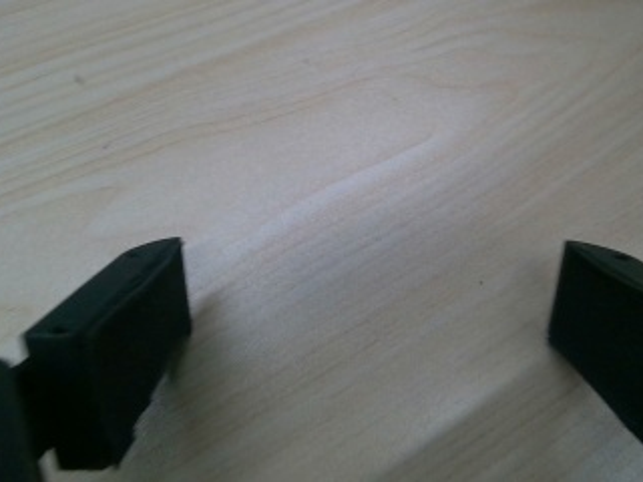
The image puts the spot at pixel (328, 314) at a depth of 102 millimeters.
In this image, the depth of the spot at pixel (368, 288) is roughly 104 millimeters.
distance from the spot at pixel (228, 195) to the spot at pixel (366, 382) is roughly 59 millimeters
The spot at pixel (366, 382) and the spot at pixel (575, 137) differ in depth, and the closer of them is the spot at pixel (366, 382).
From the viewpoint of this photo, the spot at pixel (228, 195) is 117 millimeters away.
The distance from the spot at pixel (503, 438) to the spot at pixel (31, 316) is 109 millimeters.
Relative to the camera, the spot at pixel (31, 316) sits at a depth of 103 millimeters.
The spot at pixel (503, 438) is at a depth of 89 millimeters.
